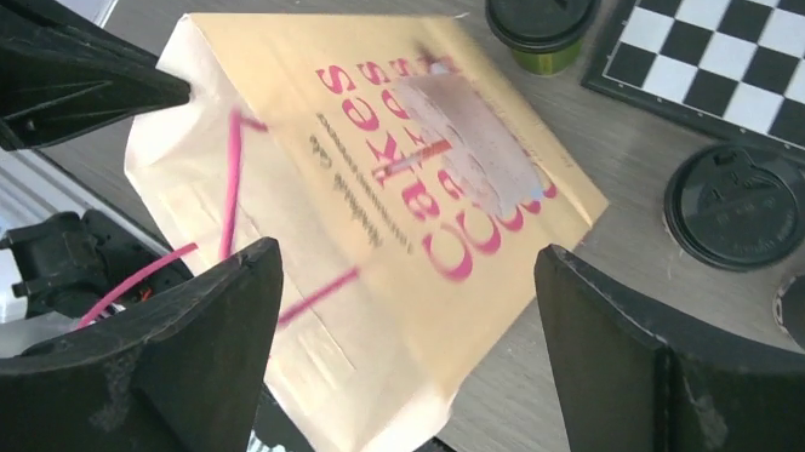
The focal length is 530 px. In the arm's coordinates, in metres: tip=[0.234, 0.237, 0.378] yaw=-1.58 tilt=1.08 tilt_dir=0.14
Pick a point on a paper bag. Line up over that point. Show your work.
Paper bag: at (286, 50)
Spot straight below the gripper: (514, 275)
Offset right in the image ≈ -0.086 m
Offset up in the image ≈ 0.108 m
Image right, in the arm's axes = (cos(yaw), sin(yaw)) = (cos(-1.58), sin(-1.58)) = (-0.009, -1.000)
Image up, in the arm's axes = (-sin(yaw), cos(yaw)) = (1.000, -0.009)
Move = offset right * image right + offset up * image up = -0.086 * (-0.009, -1.000) + 0.108 * (1.000, -0.009) = (0.109, 0.085) m
New position = tip + move = (0.234, 0.237) + (0.109, 0.085) = (0.343, 0.322) m
Length of the move = sqrt(0.109^2 + 0.085^2) = 0.138 m
Lined up before moving (within 0.02 m)? 0.138 >= 0.02, so no
